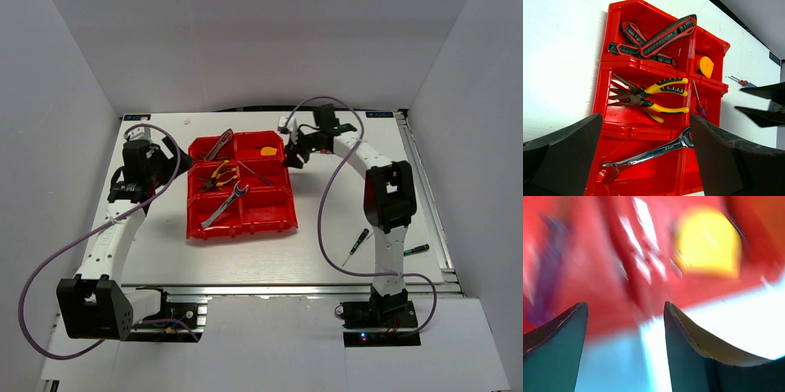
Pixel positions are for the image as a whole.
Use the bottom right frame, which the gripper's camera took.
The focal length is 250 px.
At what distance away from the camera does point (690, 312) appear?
25.0 cm

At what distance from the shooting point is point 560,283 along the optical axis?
228mm

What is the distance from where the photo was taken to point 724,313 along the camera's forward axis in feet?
0.835

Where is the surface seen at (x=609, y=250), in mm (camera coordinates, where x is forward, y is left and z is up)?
(235, 43, 42)

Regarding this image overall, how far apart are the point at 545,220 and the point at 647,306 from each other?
13.1 centimetres

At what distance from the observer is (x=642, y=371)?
24.1 cm

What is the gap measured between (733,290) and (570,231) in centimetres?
16.1

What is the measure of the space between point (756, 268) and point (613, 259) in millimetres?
131

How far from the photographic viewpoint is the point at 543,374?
8.0cm

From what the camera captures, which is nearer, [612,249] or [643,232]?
[643,232]

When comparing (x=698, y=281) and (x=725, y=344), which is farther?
(x=698, y=281)

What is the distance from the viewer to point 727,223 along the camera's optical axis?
0.771 feet

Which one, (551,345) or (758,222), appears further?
(758,222)

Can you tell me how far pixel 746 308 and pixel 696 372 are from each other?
0.198 metres

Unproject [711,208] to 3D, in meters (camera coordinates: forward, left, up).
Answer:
(0.249, -0.058, 0.086)

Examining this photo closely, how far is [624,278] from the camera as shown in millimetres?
236

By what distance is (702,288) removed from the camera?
224 millimetres

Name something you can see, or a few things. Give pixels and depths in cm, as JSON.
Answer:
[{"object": "bluish screwdriver", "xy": [547, 272], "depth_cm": 22.6}]
